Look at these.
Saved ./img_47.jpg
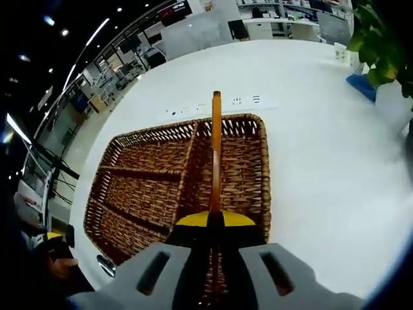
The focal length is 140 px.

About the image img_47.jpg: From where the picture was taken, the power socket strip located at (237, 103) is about 273 millimeters away.
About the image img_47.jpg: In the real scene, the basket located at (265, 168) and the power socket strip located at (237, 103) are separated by 184 millimeters, point to point.
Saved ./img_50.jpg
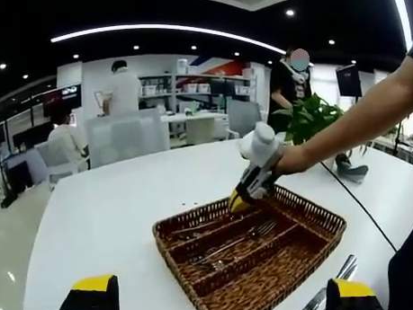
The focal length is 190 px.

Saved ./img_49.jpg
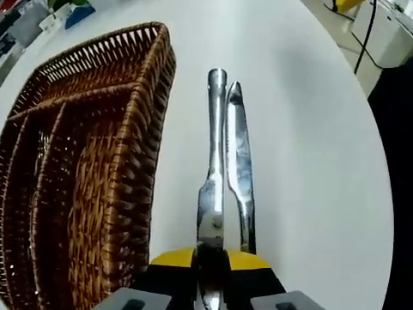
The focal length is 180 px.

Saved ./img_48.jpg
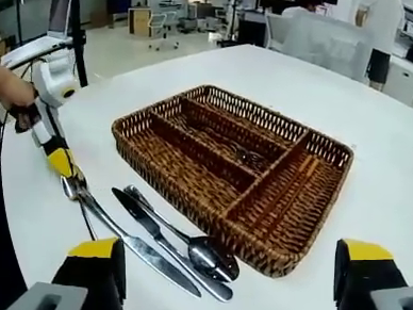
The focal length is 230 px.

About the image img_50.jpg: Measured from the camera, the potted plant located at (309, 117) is 638 millimeters away.
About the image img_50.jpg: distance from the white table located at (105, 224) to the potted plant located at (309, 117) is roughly 756 millimeters
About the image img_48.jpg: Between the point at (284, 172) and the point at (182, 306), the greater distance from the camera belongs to the point at (284, 172).
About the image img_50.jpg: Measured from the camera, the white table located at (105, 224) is 421 millimeters away.
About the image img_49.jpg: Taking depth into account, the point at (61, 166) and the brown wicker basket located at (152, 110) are 96 millimeters apart.
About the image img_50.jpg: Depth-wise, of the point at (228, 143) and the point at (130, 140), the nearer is the point at (130, 140).
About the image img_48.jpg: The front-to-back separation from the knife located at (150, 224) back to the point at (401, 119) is 293 millimeters.
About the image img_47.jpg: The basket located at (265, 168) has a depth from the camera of 131 millimeters.
